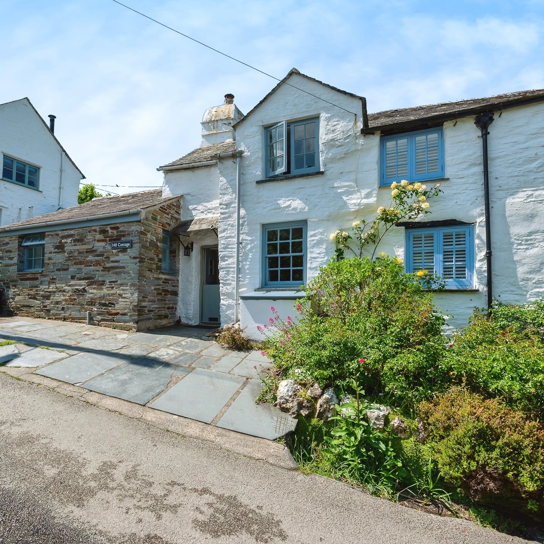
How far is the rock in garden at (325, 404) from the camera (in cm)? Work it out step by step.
Endpoints: (331, 388), (323, 421)
Real size: about 41.2 cm
Size in the image = sqrt((331 - 323)^2 + (421 - 388)^2) = 34 px
Focal length: about 350 px
Distance = focal length * real size / size in the image = 350 * 41.2 / 34 = 424.1 cm
